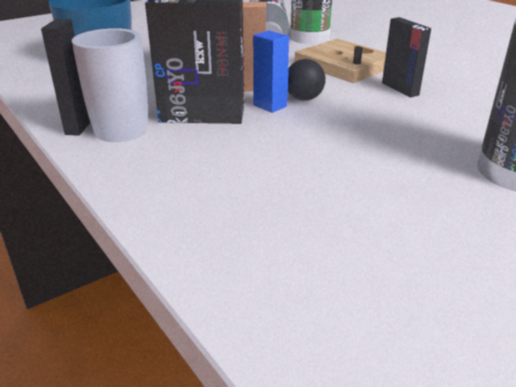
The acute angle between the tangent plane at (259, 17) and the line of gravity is 0°.
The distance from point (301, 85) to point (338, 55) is 4.8 inches.
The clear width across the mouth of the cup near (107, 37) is 1.7 inches.
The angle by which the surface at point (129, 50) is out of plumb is 0°.
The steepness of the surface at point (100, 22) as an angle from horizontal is 86°.
